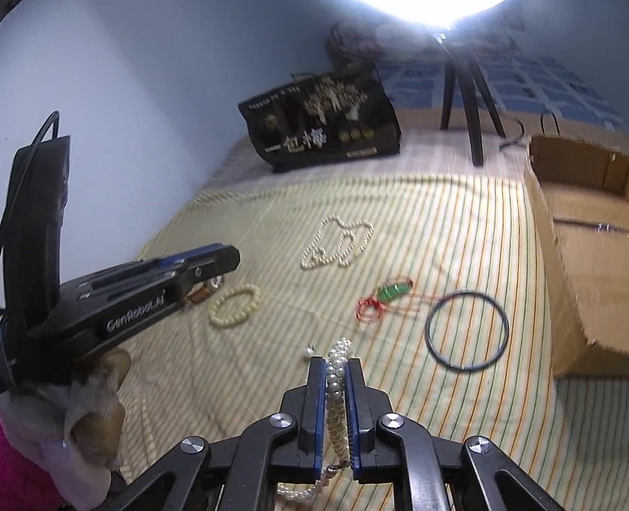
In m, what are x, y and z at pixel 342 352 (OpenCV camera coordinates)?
(0.013, 0.045, 0.127)

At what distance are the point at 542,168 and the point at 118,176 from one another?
67.5cm

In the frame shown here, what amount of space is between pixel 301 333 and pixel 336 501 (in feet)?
0.50

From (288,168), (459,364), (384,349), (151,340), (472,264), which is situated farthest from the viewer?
(288,168)

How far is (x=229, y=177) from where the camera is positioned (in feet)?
1.91

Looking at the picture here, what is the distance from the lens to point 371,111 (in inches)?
14.75

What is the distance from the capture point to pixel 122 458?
0.22 meters

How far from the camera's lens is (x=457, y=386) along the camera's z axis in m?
0.17

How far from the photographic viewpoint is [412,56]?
34.02 inches

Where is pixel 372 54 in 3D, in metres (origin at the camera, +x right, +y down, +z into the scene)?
(0.212, -0.814, 0.914)

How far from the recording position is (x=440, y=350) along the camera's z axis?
7.74 inches

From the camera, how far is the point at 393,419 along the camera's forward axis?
73mm

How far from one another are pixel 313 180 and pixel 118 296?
36.3 centimetres

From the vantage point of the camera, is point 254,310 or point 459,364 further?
point 254,310

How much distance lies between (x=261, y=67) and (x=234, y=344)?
792 mm

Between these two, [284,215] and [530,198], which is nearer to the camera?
[530,198]

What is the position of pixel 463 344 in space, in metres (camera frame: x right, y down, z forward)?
(0.115, 0.066, 0.191)

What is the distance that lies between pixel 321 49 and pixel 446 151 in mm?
919

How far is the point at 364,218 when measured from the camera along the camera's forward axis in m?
0.33

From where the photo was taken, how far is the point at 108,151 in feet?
1.35

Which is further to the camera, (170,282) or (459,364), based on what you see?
(459,364)

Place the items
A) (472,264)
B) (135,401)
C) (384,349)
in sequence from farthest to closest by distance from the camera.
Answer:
1. (135,401)
2. (472,264)
3. (384,349)

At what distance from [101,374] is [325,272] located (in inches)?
9.04
